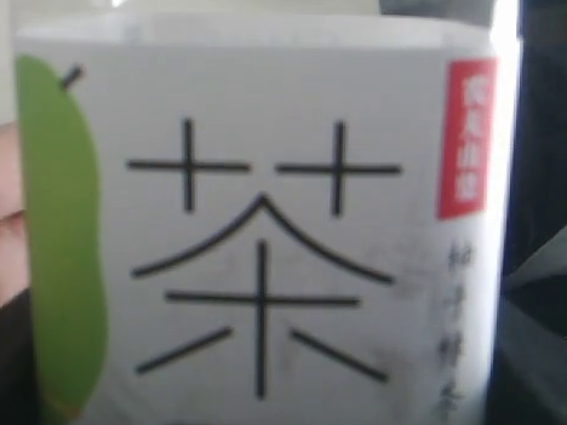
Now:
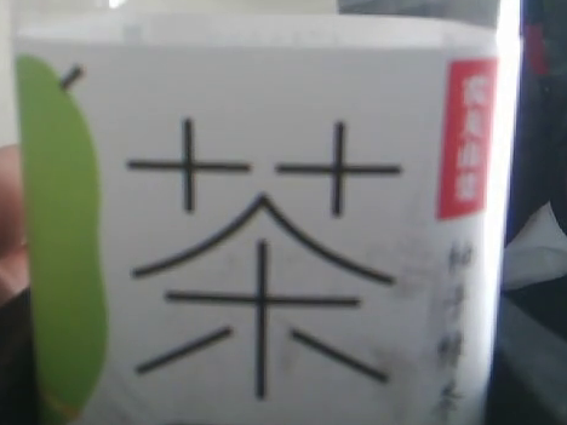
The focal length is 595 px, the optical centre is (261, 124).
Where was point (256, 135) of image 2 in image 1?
moved
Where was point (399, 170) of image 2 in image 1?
moved
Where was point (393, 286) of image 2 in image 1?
moved
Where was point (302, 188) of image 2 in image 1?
moved
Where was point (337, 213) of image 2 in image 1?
moved
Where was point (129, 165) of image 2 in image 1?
moved
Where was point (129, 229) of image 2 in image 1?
moved
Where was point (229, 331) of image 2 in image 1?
moved
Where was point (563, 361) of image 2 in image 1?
on the gripper
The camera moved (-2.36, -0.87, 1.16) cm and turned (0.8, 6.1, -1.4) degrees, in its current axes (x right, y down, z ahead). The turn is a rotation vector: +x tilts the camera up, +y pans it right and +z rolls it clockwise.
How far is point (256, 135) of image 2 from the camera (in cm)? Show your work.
In image 1: it moved, so can't triangulate
Depth ≈ 6.6 cm
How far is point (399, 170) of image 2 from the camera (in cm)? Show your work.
In image 1: it moved, so can't triangulate
Depth ≈ 6.7 cm
